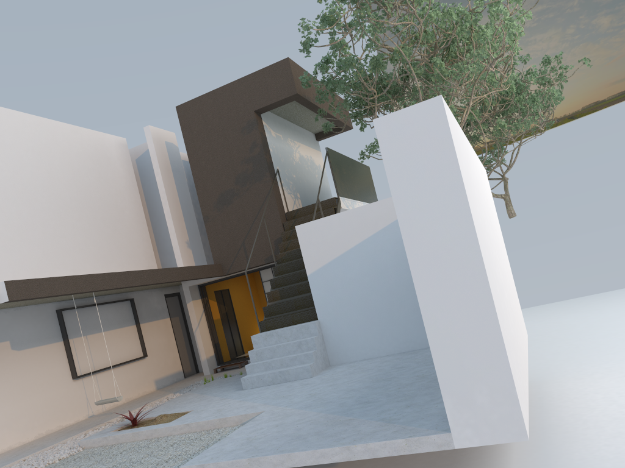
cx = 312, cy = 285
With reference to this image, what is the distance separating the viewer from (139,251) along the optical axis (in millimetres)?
12133

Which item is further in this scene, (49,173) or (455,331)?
(49,173)

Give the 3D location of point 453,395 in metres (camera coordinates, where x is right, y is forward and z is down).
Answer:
(0.97, 3.70, 0.76)

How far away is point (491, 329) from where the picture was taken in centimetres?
358

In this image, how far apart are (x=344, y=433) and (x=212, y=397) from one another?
4.24m

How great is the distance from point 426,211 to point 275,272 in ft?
21.0

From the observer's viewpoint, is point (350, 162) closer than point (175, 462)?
No

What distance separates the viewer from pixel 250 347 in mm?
13979

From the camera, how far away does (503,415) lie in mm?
3589

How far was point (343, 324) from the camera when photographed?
823 centimetres

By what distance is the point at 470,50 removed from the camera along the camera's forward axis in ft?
28.4

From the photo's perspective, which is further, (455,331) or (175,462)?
(175,462)

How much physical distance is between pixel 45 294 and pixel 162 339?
16.7 ft

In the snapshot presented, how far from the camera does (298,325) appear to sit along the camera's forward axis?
833cm

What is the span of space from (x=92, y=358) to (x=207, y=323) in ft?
9.49

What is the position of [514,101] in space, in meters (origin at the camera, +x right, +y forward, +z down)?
(5.32, 14.21, -4.84)

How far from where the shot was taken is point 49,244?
32.5 feet

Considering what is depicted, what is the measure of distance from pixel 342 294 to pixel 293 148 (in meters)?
5.44

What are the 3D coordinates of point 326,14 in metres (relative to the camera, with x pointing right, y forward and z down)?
(0.18, 7.06, -3.54)

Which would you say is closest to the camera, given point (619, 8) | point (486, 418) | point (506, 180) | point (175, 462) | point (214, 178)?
point (486, 418)

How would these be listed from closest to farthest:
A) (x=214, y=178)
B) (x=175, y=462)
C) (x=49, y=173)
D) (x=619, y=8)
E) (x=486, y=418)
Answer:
(x=486, y=418), (x=175, y=462), (x=49, y=173), (x=214, y=178), (x=619, y=8)

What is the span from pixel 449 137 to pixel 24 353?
8.07 m

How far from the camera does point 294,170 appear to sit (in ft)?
39.8
